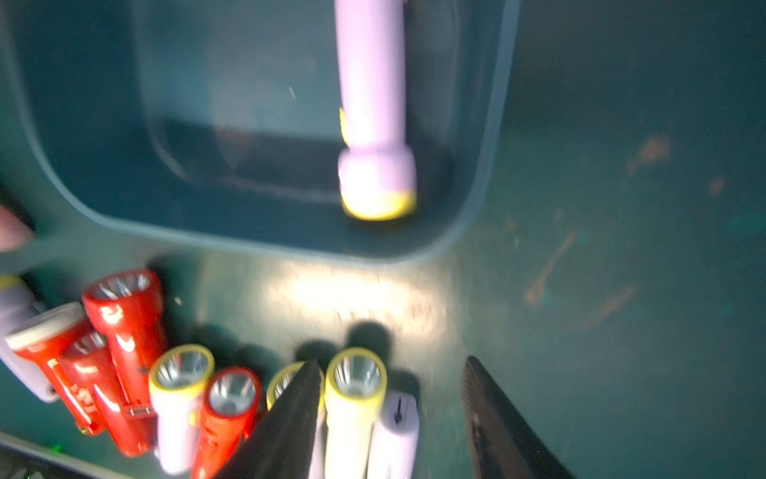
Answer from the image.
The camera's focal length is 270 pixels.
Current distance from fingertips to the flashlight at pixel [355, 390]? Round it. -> 12 cm
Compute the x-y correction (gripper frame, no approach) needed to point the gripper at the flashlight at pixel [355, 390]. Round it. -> left 2 cm / down 10 cm
